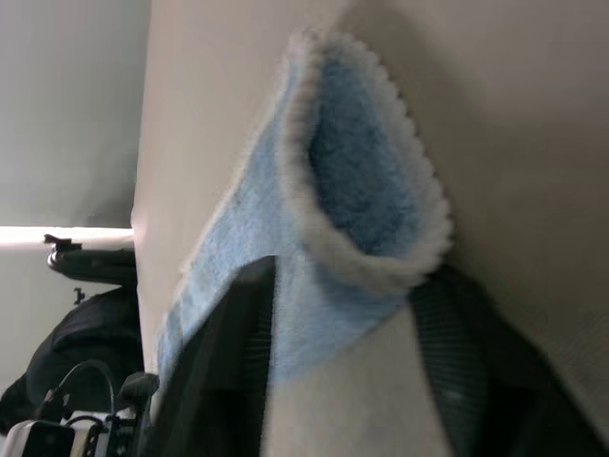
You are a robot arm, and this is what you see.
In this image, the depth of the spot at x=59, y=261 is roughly 0.915 meters.
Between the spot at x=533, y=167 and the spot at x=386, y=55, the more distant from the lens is the spot at x=386, y=55.
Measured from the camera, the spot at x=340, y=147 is 0.101 meters away.
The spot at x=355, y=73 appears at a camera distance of 0.098 meters.
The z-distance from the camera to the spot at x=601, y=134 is 0.068 meters.
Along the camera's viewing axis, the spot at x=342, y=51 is 0.099 meters out.
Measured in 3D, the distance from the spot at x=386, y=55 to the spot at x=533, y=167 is 0.048 meters.
